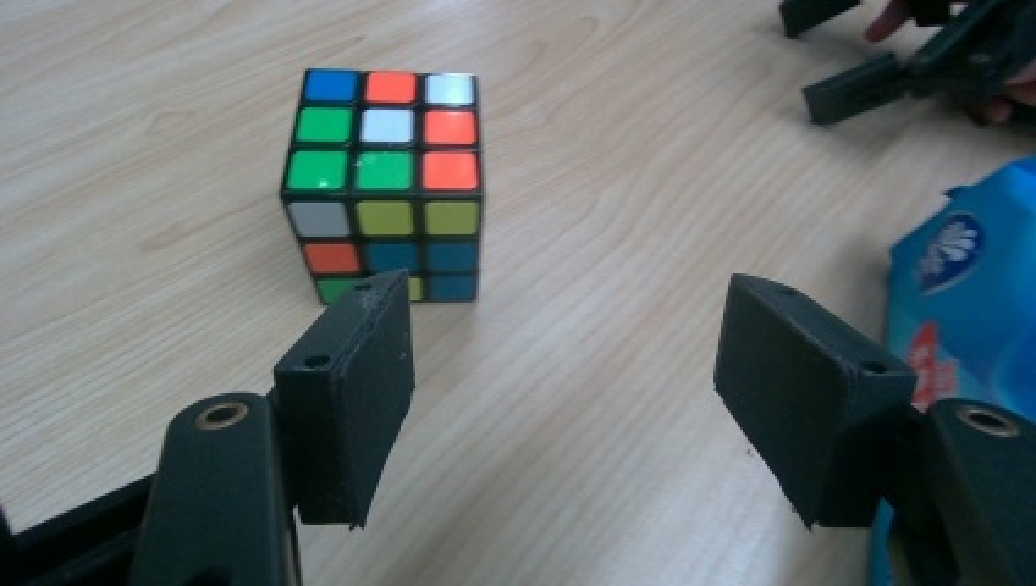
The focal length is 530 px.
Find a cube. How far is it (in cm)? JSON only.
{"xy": [384, 184], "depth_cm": 14.6}
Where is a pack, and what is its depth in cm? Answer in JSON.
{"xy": [966, 282], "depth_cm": 17.0}
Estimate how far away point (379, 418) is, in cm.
8.6
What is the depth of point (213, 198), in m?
0.207
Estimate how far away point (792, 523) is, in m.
0.166
